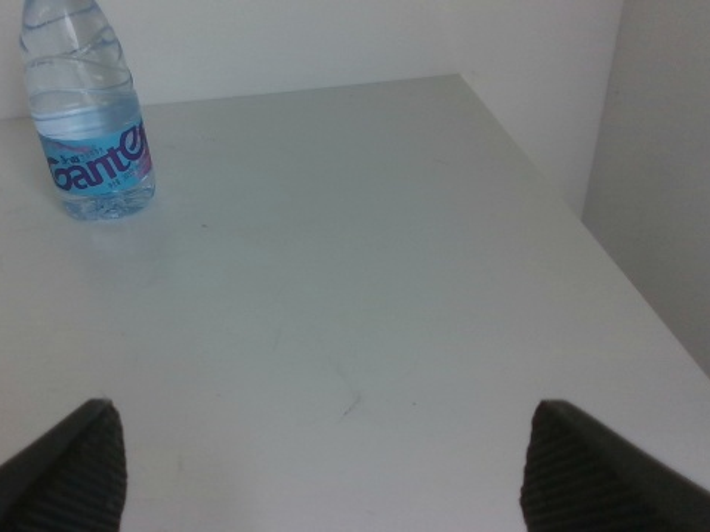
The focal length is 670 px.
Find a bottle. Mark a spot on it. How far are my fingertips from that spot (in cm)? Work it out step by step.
Where the fingertips would meet: at (322, 449), depth ≈ 11.9 cm
Bottle: at (79, 80), depth ≈ 40.6 cm
Ahead = object depth - fingertip depth = 40.6 - 11.9 = 28.7 cm
Right of the fingertips ≈ -13.0 cm
Down from the fingertips ≈ -14.7 cm
Straight-line distance = √(ahead² + right² + down²) = √(28.7² + (-13.0)² + (-14.7)²) = 34.8 cm
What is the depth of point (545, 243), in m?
0.408
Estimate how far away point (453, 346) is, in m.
0.336
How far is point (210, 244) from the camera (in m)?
0.430
